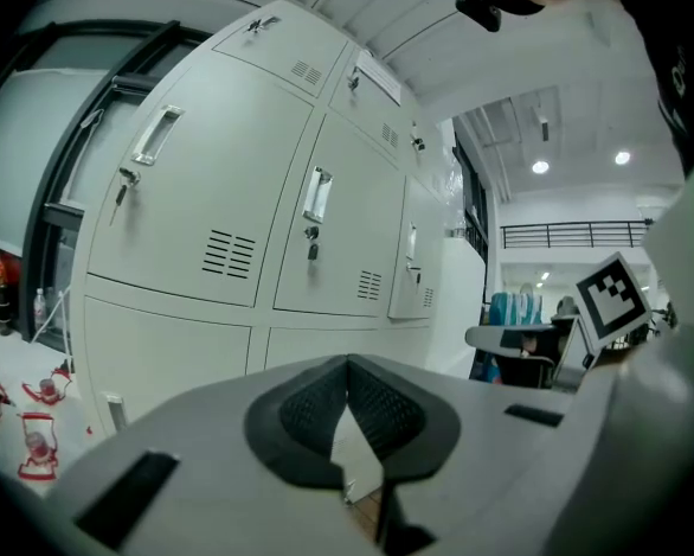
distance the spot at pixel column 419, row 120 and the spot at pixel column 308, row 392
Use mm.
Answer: 884 mm
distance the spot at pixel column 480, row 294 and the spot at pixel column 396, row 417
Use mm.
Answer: 1044 mm
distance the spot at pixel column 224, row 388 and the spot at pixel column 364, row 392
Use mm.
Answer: 71 mm
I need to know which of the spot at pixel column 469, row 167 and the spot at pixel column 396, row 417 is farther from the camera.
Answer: The spot at pixel column 469, row 167
